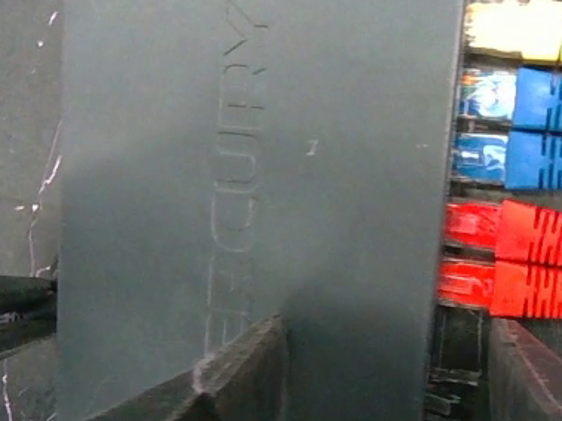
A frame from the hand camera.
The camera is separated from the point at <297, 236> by 152 mm.
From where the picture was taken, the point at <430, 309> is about 140 mm away.
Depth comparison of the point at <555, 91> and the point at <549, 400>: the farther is the point at <555, 91>.
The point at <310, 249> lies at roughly 151 mm from the camera.
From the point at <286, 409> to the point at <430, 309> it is 44 mm.
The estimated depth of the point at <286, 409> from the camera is 156 mm.
